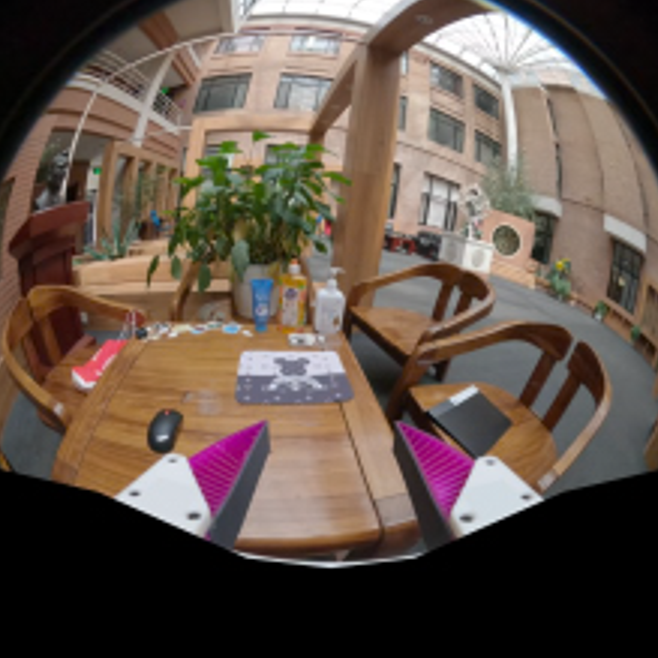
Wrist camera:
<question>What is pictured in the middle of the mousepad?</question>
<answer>It has a dark cartoon bear-like head with a crossed design below it.</answer>
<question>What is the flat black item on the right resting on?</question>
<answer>The seat of a wooden chair</answer>
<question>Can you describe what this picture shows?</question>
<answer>A gripper reaches over a wooden table holding a computer mouse, a mousepad, some bottles and a potted plant, with wooden chairs around it in a large atrium.</answer>
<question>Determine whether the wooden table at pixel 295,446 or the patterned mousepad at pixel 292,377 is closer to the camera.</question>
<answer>The wooden table.</answer>
